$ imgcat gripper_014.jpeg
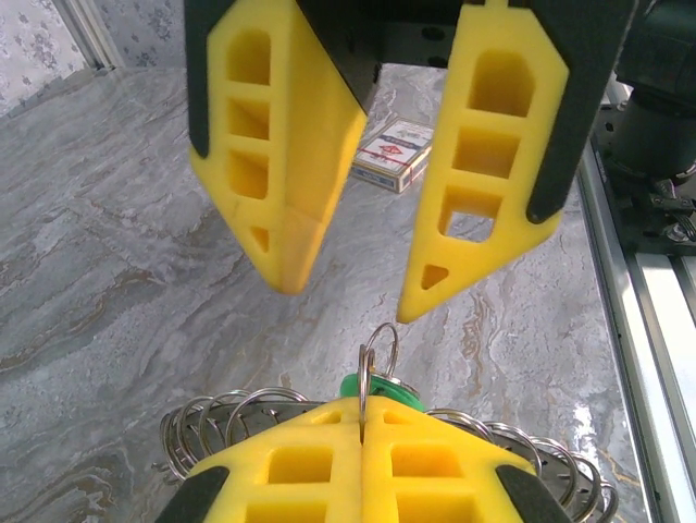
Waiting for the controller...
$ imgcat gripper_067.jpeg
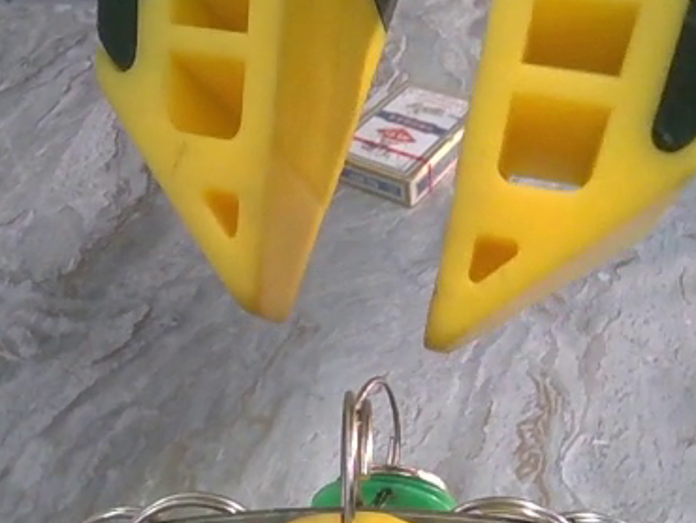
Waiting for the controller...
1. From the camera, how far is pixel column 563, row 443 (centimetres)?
28.5
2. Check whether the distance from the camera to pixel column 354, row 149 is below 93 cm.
yes
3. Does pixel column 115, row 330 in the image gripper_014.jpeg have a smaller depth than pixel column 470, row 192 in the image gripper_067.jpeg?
no
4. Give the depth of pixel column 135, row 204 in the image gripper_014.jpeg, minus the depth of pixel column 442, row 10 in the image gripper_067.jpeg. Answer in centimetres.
-15.3
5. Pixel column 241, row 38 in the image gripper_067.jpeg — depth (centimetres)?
8.9
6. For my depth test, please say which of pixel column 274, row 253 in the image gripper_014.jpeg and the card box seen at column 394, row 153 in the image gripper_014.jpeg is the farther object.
card box seen at column 394, row 153 in the image gripper_014.jpeg
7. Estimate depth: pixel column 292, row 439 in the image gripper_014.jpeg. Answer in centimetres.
7.2
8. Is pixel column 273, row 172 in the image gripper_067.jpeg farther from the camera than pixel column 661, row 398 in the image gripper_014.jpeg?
no
